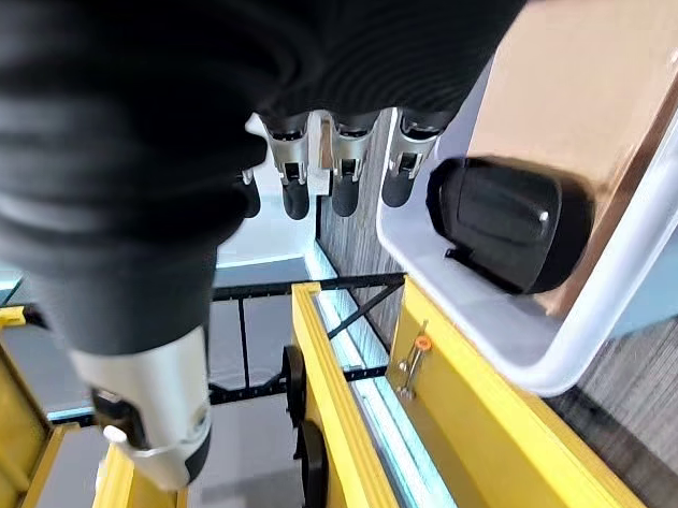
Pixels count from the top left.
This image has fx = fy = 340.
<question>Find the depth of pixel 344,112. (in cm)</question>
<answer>8.0</answer>
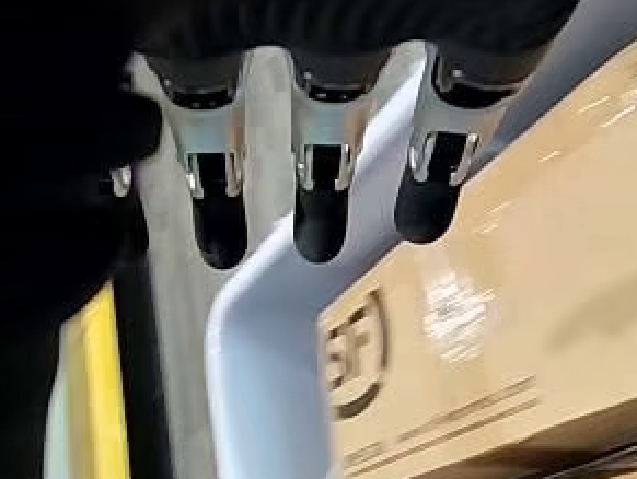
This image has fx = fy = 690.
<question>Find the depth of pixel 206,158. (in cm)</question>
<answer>14.4</answer>
